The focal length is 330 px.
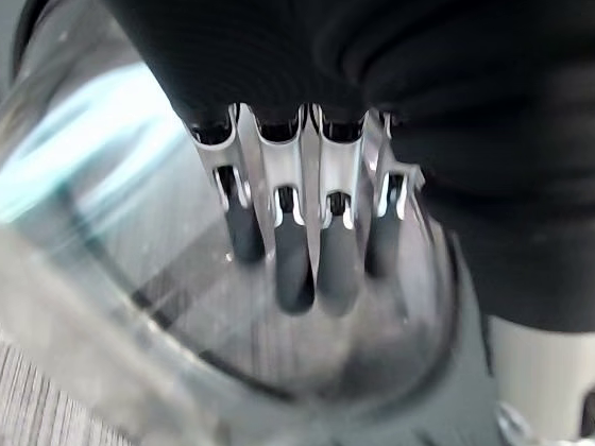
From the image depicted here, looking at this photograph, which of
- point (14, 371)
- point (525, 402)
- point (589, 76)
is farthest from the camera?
point (14, 371)

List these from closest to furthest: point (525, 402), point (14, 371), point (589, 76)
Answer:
point (589, 76)
point (525, 402)
point (14, 371)

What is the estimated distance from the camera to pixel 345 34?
0.185 ft

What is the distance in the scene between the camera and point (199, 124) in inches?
3.99

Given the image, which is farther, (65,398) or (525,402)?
(65,398)

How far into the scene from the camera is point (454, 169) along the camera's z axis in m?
0.06

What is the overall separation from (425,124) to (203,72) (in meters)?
0.05

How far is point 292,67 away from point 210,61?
0.054ft

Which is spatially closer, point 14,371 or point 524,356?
point 524,356

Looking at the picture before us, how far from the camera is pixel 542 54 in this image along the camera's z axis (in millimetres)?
44

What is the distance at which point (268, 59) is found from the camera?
70 mm

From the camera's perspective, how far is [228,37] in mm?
65

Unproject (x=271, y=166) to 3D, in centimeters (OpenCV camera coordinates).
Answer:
(-1.0, -2.2, 13.4)

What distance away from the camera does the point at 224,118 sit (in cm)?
9.9

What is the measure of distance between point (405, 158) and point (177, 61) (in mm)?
50

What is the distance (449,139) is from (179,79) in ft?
0.19

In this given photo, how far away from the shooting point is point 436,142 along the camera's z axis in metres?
0.06

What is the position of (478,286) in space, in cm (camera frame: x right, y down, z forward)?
(3.9, 1.4, 6.8)

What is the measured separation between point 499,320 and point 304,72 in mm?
66

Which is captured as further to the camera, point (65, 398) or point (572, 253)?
point (65, 398)

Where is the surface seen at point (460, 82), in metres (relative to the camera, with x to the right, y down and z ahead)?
(0.025, -0.021, 0.051)

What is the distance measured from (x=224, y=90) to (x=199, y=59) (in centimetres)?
1.0

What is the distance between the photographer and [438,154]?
6.1 centimetres
